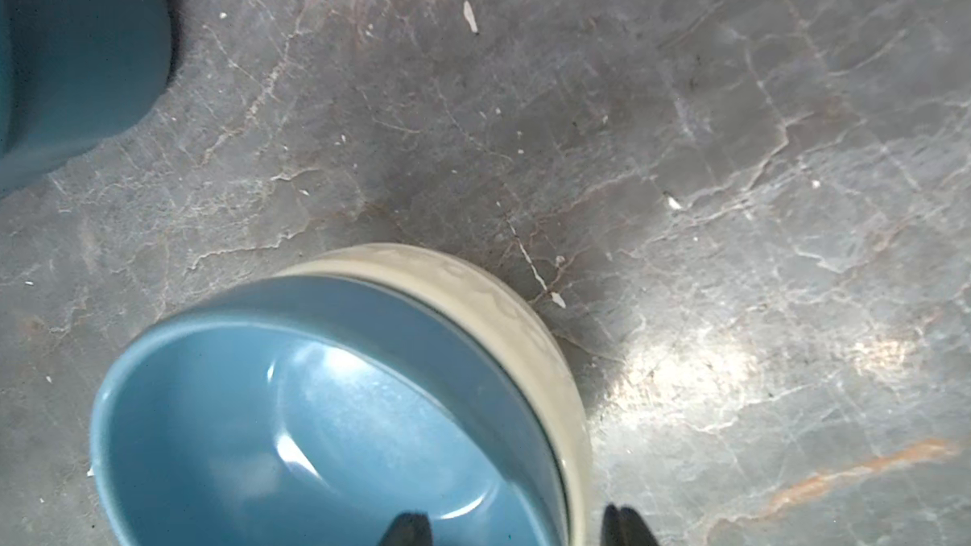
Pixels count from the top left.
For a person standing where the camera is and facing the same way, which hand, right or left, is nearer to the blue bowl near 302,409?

Left

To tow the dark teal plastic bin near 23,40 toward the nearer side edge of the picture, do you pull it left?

Yes

